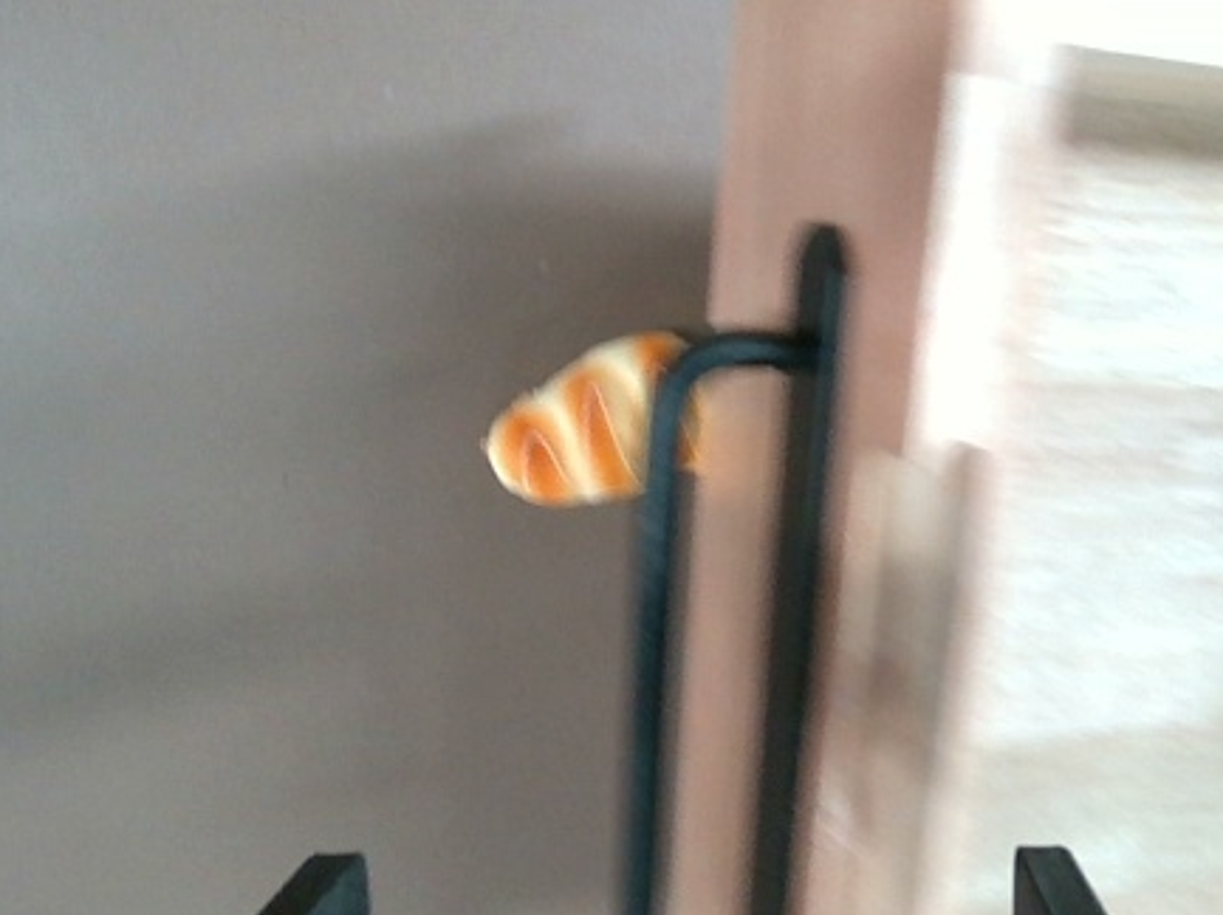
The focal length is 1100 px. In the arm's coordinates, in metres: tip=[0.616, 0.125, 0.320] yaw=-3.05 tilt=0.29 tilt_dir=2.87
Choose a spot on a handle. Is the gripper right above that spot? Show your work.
Handle: pixel (653, 676)
Where the gripper would land: (528, 408)
Gap right in the image ≈ 0.007 m
Gap up in the image ≈ -0.009 m
Image right, in the arm's axes = (cos(yaw), sin(yaw)) = (cos(-3.05), sin(-3.05)) = (-0.996, -0.091)
Image up, in the arm's axes = (-sin(yaw), cos(yaw)) = (0.091, -0.996)
Move = gap right · image right + gap up · image up = 0.007 · (-0.996, -0.091) + (-0.009) · (0.091, -0.996) = (-0.008, 0.008) m
New position = tip + move = (0.616, 0.125) + (-0.008, 0.008) = (0.608, 0.133) m
Distance to move = √((-0.008)² + 0.008²) = 0.011 m
Lined up (within 0.02 m)? 0.011 < 0.02, so yes
